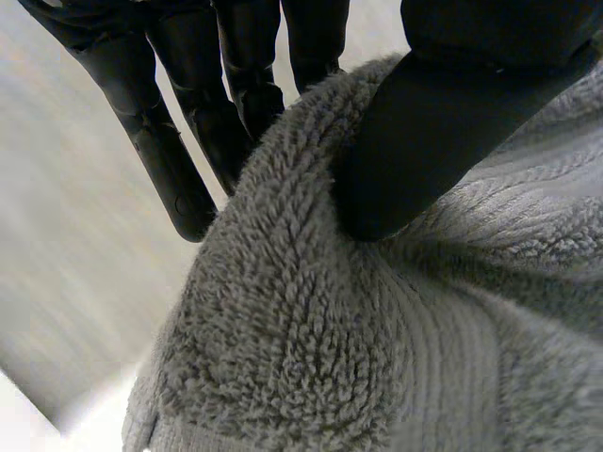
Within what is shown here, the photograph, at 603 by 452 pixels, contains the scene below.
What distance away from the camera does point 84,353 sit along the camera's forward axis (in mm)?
575

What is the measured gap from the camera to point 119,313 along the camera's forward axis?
1.910ft

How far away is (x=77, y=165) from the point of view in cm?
53.3

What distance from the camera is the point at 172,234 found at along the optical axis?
589 mm

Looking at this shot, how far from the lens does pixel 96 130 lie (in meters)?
0.534

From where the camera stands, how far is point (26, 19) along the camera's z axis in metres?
0.490

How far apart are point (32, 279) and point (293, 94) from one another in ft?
1.611

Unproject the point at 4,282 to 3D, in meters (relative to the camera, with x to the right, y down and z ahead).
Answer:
(-0.429, 0.078, 0.527)

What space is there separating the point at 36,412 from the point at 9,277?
20.4cm

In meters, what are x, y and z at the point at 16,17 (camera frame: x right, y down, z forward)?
(-0.377, -0.280, 0.486)

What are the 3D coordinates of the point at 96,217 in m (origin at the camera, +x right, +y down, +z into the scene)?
(-0.309, -0.017, 0.552)

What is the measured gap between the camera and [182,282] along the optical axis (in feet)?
1.990

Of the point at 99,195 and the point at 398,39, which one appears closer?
the point at 99,195

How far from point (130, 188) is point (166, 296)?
180mm

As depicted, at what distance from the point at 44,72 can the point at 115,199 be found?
19.2cm

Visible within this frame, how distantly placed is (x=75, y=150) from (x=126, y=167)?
0.070 metres

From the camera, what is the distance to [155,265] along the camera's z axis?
0.589m

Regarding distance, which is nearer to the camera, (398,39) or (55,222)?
(55,222)

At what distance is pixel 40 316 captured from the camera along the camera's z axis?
548 millimetres

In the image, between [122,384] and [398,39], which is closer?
[122,384]

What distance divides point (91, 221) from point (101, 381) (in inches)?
10.12
